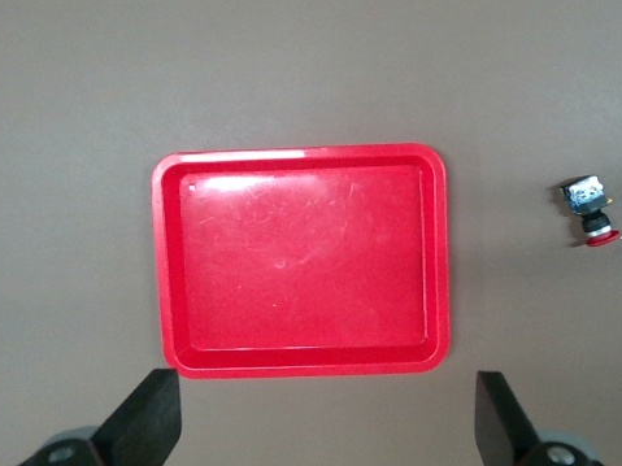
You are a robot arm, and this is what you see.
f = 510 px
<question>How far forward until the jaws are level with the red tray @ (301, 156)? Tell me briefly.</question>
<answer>Estimated 41.1 cm.</answer>
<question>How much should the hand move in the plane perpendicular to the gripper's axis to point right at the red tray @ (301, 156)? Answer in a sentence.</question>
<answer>The offset is 5.5 cm to the left and 8.9 cm up.</answer>
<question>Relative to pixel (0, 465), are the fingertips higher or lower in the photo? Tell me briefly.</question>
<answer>The fingertips are higher in the photo.</answer>
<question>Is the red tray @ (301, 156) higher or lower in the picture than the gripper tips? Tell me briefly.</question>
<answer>The red tray @ (301, 156) is higher in the picture.</answer>
